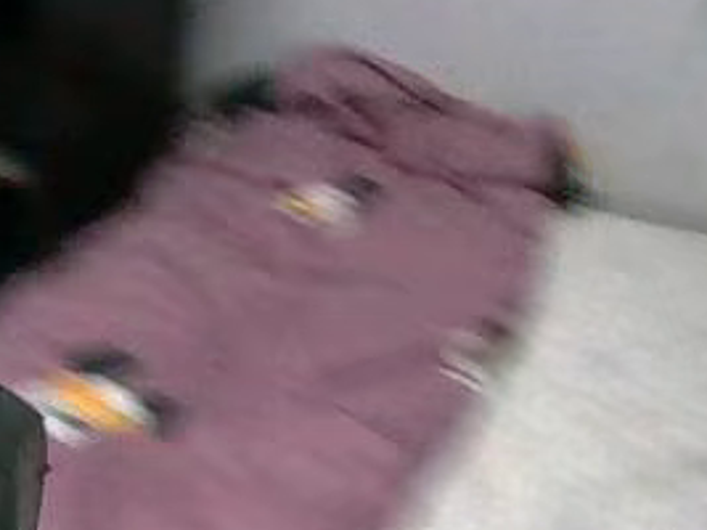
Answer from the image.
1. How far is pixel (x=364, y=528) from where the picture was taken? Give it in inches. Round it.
27
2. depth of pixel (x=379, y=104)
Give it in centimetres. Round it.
134
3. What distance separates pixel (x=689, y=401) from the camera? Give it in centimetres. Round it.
93
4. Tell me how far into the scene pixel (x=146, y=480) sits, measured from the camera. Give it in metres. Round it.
0.69
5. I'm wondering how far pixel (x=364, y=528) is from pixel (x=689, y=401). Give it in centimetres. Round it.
38
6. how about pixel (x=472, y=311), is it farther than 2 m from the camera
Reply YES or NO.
NO
